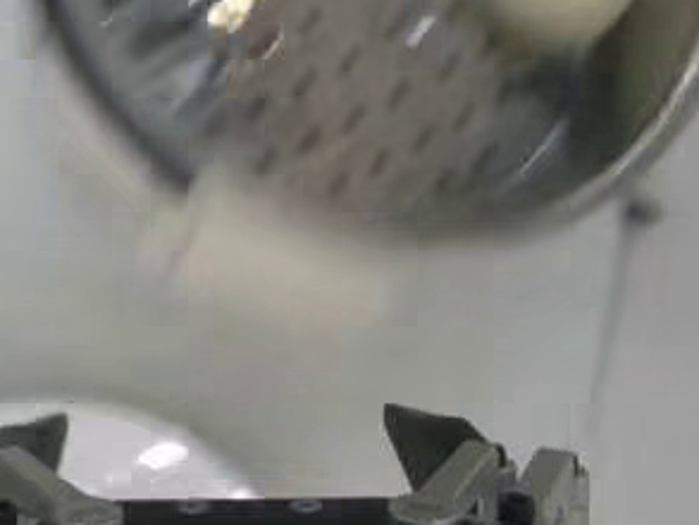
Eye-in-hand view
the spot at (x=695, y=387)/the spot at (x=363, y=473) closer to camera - The spot at (x=363, y=473).
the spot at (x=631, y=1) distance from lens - 379 mm.
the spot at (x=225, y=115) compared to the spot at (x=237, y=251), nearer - The spot at (x=237, y=251).
